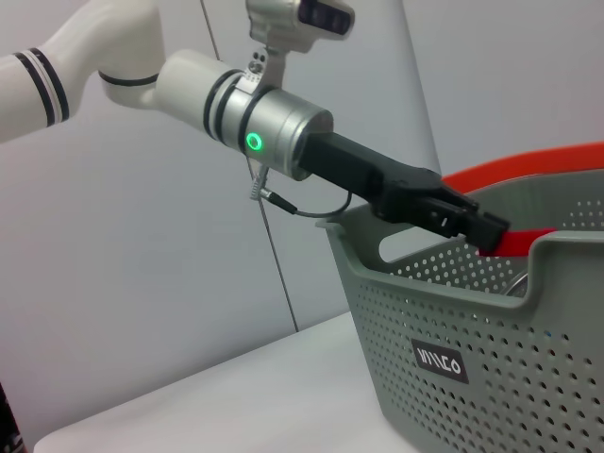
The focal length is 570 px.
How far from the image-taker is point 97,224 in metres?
0.791

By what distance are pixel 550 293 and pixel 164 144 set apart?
0.638m

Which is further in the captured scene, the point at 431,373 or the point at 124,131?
the point at 124,131

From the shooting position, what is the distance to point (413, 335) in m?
0.407

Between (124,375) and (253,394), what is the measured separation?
9.12 inches

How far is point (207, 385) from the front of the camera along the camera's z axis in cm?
76.7

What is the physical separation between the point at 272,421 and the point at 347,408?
0.275 feet

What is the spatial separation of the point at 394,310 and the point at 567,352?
0.154 m

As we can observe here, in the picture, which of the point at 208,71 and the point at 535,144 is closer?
the point at 208,71

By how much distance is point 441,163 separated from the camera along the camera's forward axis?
902mm

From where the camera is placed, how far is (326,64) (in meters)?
0.862

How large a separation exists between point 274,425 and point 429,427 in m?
0.218

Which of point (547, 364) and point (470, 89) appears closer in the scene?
point (547, 364)

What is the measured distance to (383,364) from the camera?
0.481 m

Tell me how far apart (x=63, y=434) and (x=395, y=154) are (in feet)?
2.030

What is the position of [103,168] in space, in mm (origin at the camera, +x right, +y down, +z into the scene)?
(-279, -82, 786)

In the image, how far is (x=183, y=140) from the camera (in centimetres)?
81.4

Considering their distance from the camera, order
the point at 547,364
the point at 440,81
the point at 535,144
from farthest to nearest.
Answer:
the point at 440,81 > the point at 535,144 > the point at 547,364

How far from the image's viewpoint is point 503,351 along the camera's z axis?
0.320 metres

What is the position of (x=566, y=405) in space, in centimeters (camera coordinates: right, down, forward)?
(13.1, 9.0, 29.3)

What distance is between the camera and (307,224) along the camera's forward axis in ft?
2.884

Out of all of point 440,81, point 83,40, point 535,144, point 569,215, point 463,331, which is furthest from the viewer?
point 440,81

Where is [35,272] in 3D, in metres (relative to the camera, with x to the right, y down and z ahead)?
(-0.365, 0.059, 0.775)
